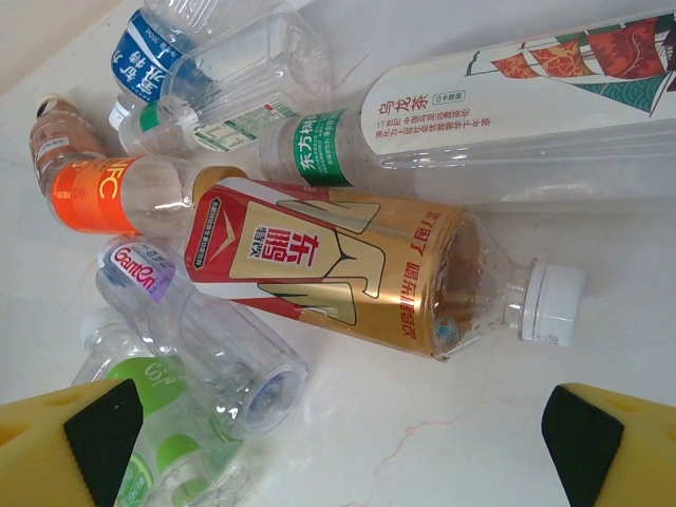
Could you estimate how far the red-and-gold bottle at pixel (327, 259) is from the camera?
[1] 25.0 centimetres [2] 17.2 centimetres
[2] 17.2 centimetres
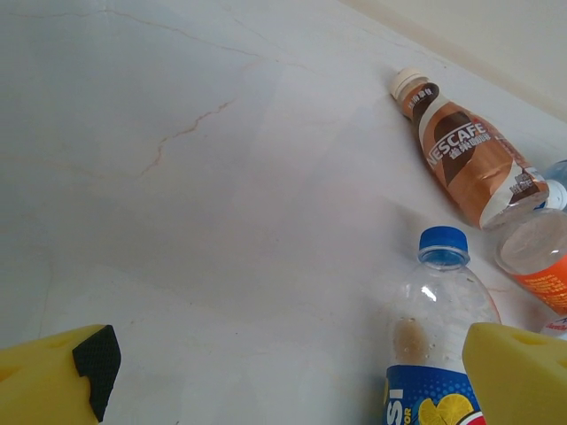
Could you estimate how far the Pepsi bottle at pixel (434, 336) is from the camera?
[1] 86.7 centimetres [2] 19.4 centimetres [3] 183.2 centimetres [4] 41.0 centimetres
[2] 19.4 centimetres
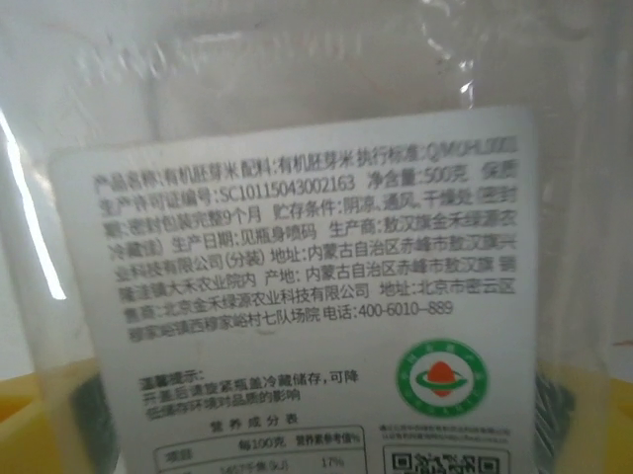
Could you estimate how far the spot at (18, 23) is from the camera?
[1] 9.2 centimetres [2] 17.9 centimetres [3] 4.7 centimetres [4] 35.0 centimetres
[1] 9.2 centimetres
